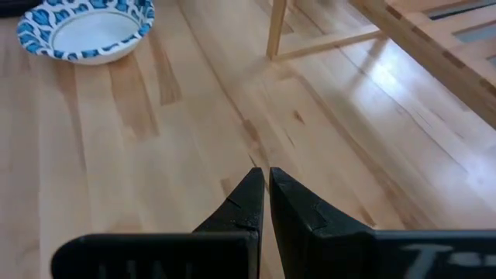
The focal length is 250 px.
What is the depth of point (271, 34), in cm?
36.1
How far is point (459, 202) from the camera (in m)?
0.28
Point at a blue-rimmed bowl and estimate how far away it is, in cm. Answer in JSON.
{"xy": [80, 31], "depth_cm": 40.2}
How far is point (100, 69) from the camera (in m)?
0.37
